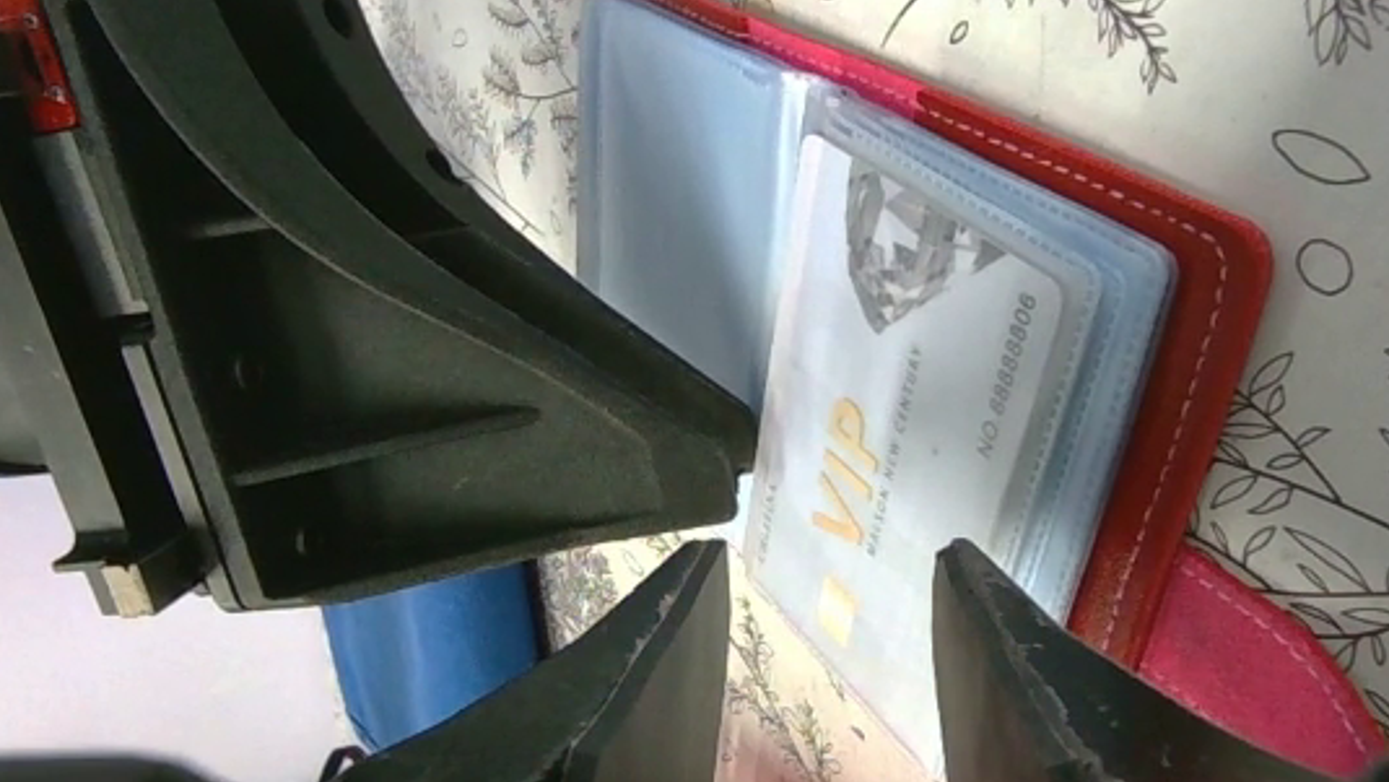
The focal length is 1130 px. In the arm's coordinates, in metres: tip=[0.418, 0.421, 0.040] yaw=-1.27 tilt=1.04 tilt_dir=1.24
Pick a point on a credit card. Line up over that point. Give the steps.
Credit card: at (902, 437)
Going straight down, the gripper lands at: (959, 515)
Gap right in the image ≈ -0.012 m
Gap up in the image ≈ 0.009 m
Image right, in the arm's axes = (cos(yaw), sin(yaw)) = (cos(-1.27), sin(-1.27)) = (0.296, -0.955)
Image up, in the arm's axes = (-sin(yaw), cos(yaw)) = (0.955, 0.296)
Move = gap right * image right + gap up * image up = -0.012 * (0.296, -0.955) + 0.009 * (0.955, 0.296) = (0.005, 0.014) m
Goal = tip + move = (0.418, 0.421) + (0.005, 0.014) = (0.423, 0.435) m
Length of the move = sqrt(0.005^2 + 0.014^2) = 0.015 m
Lined up before moving (within 0.02 m)? 0.015 < 0.02, so yes
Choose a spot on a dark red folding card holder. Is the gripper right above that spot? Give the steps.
Dark red folding card holder: at (1208, 341)
Going straight down, the gripper lands at: (959, 515)
Gap right in the image ≈ 0.034 m
Gap up in the image ≈ 0.032 m
Image right, in the arm's axes = (cos(yaw), sin(yaw)) = (cos(-1.27), sin(-1.27)) = (0.296, -0.955)
Image up, in the arm's axes = (-sin(yaw), cos(yaw)) = (0.955, 0.296)
Move = gap right * image right + gap up * image up = 0.034 * (0.296, -0.955) + 0.032 * (0.955, 0.296) = (0.041, -0.023) m
Goal = tip + move = (0.418, 0.421) + (0.041, -0.023) = (0.459, 0.398) m
Length of the move = sqrt(0.041^2 + (-0.023)^2) = 0.047 m
Lined up (within 0.02 m)? 0.047 >= 0.02, so no
